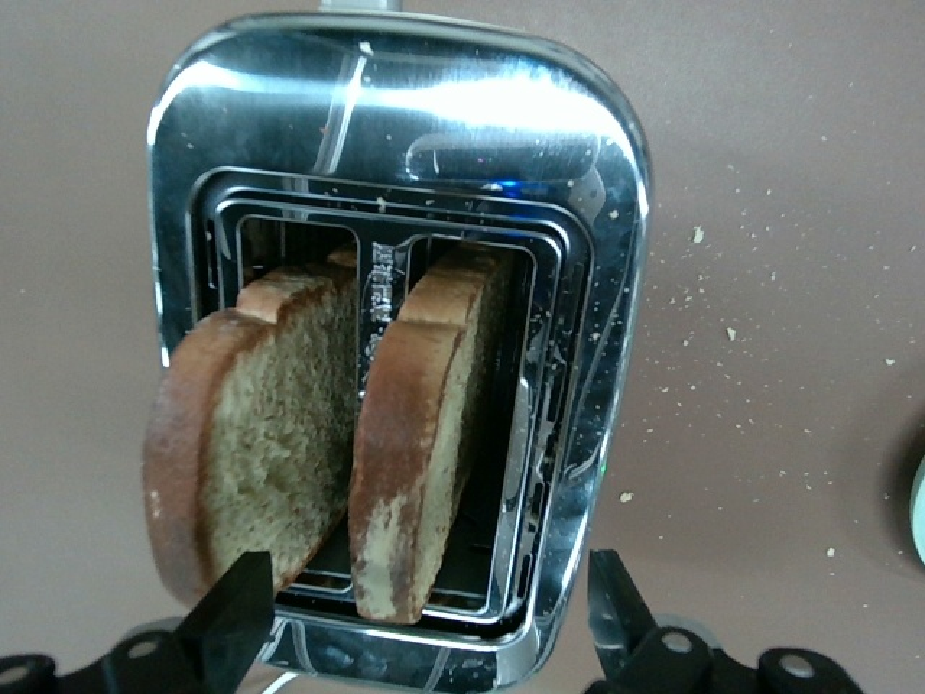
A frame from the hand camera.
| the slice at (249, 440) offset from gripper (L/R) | 0.05 m to the left |
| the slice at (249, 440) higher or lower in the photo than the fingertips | higher |
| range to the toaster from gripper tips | 0.12 m |
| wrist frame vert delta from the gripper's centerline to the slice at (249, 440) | 0.04 m up |
